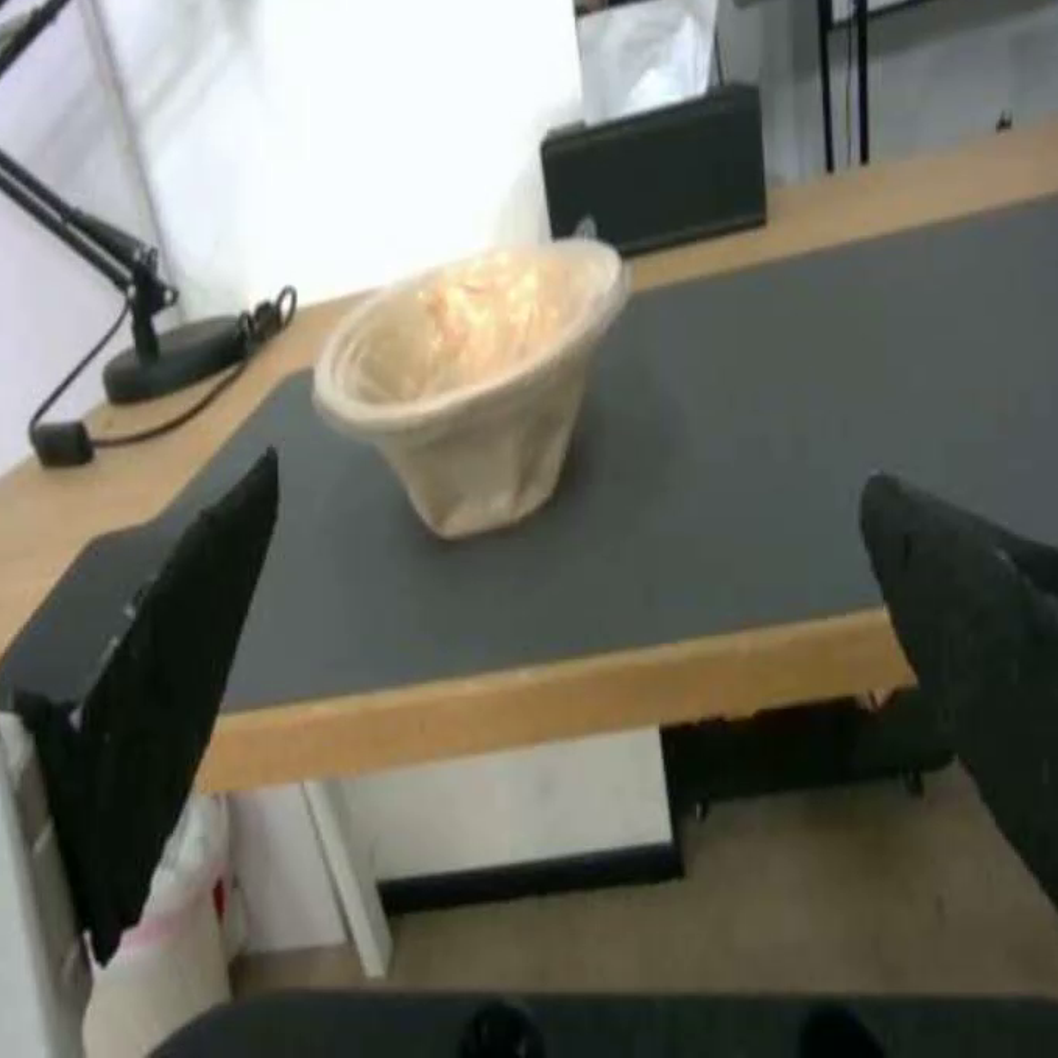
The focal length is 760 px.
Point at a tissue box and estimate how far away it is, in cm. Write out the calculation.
Position in the image: (673, 175)
Edge pixels: (548, 201), (762, 151)
Size in the image = sqrt((762 - 548)**2 + (201 - 151)**2) = 220 px
Physical size ~ 19.0 cm
Depth = focal length * physical size / size in the image = 760 * 19.0 / 220 = 65.6 cm
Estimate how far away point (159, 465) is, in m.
0.552
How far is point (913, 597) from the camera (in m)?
0.109
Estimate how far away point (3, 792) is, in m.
0.068
